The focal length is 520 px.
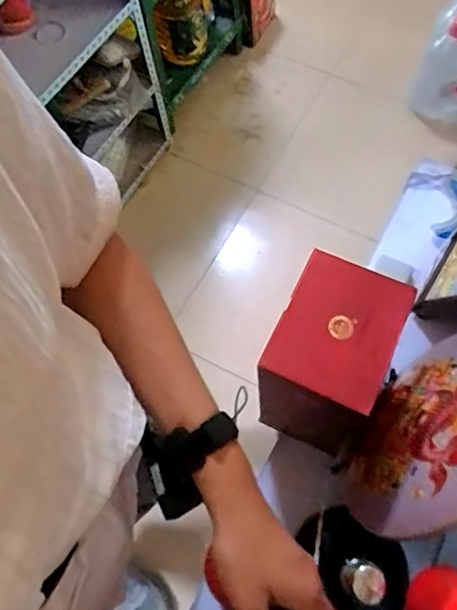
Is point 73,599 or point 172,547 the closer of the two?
point 73,599

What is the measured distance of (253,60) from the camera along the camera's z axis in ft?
6.505

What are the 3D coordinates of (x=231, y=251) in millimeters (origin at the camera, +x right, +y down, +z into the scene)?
(12, -189, 1843)

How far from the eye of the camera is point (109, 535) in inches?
16.21

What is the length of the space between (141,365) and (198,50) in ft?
5.091

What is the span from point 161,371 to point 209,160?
1.507 meters

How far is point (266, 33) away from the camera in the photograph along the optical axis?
1.979 meters

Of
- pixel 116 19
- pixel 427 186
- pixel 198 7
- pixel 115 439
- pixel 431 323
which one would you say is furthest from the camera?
pixel 198 7

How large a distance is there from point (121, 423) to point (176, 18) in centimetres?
157.8

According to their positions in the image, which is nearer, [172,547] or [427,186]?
[427,186]

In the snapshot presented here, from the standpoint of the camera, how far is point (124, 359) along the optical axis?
16.55 inches

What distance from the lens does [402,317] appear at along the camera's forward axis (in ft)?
1.750

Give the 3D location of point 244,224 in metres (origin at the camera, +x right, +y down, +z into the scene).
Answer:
(0.059, -0.275, 1.783)

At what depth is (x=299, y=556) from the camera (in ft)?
1.275

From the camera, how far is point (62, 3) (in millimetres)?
1354

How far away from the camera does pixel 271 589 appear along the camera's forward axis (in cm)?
37.0

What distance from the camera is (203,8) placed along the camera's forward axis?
1.623m

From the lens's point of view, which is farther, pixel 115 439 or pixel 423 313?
pixel 423 313

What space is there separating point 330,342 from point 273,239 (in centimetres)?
124.3

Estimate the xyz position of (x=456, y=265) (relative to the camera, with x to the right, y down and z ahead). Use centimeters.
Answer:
(37.2, -6.5, 82.6)

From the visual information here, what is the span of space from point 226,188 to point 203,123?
0.307 meters

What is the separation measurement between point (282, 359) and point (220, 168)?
4.522 ft

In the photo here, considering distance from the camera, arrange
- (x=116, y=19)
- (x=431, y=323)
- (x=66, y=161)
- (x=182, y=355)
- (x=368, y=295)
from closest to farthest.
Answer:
(x=66, y=161) → (x=182, y=355) → (x=368, y=295) → (x=431, y=323) → (x=116, y=19)
